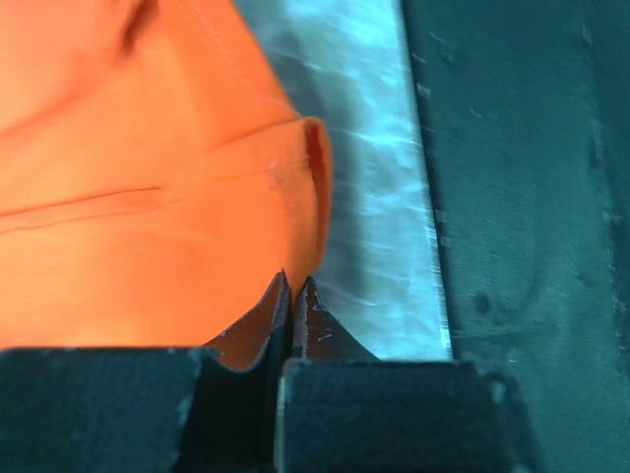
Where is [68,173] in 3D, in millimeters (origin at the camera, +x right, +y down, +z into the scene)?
(-119, -32, 185)

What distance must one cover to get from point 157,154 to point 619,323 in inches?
8.30

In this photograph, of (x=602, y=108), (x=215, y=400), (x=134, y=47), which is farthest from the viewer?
(x=134, y=47)

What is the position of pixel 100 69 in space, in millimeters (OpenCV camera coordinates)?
(-98, -78, 175)

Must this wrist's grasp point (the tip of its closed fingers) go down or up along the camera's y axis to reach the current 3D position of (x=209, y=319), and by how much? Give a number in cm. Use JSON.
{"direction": "down", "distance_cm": 2.1}

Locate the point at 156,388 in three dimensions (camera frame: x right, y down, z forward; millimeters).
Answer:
(-13, 12, 32)

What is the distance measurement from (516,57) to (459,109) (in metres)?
0.028

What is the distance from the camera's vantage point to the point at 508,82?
0.151m

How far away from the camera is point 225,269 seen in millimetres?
179

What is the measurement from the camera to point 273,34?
0.168 meters

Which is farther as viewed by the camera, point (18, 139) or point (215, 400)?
point (18, 139)

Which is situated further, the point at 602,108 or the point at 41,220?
the point at 41,220

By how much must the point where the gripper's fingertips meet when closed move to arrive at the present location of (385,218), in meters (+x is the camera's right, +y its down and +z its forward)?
(0.037, -0.027, 0.020)

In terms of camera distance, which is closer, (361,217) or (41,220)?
(361,217)

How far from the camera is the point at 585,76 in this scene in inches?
5.73

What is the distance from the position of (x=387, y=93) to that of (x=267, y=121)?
5.2cm

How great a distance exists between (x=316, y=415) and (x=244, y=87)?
0.153m

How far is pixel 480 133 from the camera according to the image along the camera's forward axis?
0.511 ft

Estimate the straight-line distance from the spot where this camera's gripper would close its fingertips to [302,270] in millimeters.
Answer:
6

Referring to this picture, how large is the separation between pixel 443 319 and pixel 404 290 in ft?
0.071

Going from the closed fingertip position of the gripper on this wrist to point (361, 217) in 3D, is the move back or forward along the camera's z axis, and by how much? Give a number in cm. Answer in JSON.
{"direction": "forward", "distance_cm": 2.1}

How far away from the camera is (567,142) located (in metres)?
0.149

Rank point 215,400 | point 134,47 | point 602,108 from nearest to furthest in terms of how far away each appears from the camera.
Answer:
point 215,400 < point 602,108 < point 134,47

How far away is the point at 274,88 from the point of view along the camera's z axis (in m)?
0.159

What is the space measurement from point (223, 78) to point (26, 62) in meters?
0.100

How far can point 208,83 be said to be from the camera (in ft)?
0.544

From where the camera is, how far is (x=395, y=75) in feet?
0.529
